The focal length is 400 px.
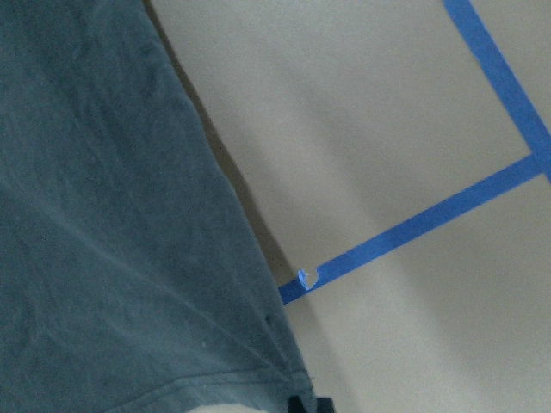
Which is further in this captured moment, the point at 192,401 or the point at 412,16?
the point at 192,401

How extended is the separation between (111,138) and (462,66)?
0.591 ft

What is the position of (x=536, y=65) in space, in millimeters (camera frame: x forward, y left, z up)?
(175, -115, 62)

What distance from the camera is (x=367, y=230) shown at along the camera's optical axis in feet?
0.658

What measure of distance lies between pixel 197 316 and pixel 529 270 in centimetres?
15.9

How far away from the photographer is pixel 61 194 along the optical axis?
8.78 inches

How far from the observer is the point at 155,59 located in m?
0.212

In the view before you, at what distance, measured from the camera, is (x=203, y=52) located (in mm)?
212

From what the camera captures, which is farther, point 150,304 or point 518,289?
point 150,304

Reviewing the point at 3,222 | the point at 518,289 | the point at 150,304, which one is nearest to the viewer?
the point at 518,289

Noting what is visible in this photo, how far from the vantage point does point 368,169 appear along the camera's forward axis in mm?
197

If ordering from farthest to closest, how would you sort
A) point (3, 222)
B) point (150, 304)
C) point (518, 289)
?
1. point (3, 222)
2. point (150, 304)
3. point (518, 289)

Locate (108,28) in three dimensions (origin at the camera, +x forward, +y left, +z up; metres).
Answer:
(0.218, 0.092, 0.097)

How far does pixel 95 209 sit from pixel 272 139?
0.104 m

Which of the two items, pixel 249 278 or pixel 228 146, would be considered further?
pixel 228 146

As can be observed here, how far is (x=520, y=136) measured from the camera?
0.179 m

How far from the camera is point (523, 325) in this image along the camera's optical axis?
0.187 m

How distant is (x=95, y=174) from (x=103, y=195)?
13 millimetres

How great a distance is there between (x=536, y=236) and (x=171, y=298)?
0.583 feet

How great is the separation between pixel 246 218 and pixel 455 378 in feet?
0.427

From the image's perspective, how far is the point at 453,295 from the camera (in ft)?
0.632

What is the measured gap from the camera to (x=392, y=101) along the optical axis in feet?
0.628

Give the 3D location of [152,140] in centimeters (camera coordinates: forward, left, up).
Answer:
(21.2, 6.6, 3.4)
